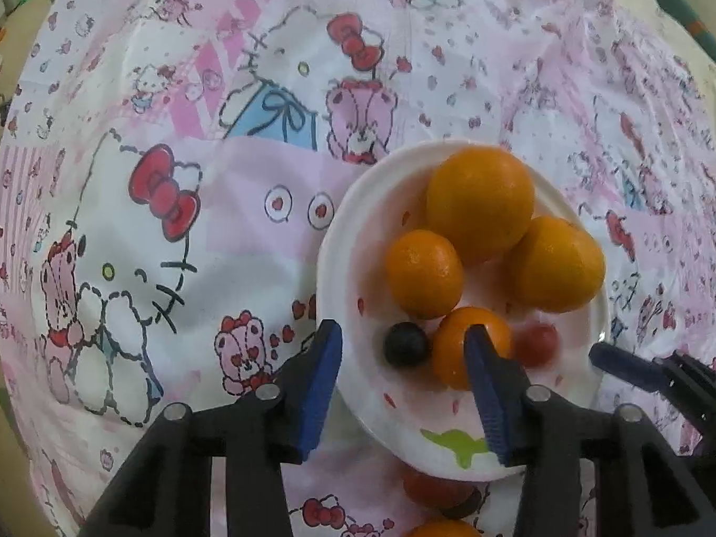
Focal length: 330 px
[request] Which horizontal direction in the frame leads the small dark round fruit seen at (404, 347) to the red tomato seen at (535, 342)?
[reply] right
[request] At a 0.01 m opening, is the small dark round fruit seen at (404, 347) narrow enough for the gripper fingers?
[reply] no
